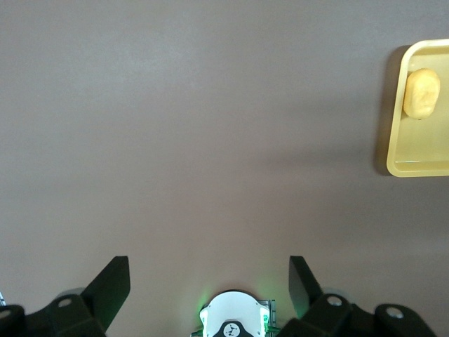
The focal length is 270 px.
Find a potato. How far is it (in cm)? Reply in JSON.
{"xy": [421, 93], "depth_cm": 49.6}
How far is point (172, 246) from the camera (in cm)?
67.3
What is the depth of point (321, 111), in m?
0.554
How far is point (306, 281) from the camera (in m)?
0.120
